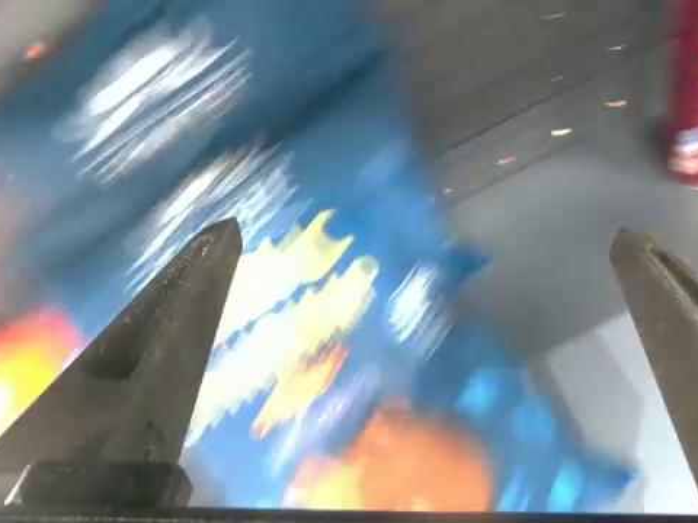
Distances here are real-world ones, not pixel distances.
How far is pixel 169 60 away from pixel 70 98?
43 mm

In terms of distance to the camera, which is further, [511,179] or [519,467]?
[511,179]

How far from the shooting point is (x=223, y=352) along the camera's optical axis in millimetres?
176

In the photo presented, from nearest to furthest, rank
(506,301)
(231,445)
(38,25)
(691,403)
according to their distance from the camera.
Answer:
(691,403) → (231,445) → (38,25) → (506,301)

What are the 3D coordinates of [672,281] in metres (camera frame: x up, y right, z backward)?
(-0.004, 0.059, -0.081)

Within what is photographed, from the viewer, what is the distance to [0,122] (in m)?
0.20

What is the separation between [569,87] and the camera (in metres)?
0.36

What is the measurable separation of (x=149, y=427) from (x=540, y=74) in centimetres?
36.0

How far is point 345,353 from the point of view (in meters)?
0.17

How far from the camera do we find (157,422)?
0.07 m

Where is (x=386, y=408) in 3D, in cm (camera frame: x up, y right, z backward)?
(-5.2, 1.4, -16.8)

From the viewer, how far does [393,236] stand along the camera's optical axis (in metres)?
0.20

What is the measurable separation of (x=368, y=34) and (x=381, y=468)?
17.7 cm

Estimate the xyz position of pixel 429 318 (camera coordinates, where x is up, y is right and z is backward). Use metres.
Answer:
(-0.022, 0.032, -0.183)

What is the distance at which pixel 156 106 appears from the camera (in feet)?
0.66

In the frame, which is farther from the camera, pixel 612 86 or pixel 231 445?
pixel 612 86

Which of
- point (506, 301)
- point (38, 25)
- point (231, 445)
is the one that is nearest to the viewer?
point (231, 445)

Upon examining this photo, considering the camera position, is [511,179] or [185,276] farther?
[511,179]

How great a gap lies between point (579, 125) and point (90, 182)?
34.0 cm

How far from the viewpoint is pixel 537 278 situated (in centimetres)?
32.7

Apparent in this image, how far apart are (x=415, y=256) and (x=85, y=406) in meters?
0.15

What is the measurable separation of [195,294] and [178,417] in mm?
21

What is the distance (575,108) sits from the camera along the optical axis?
36.6cm
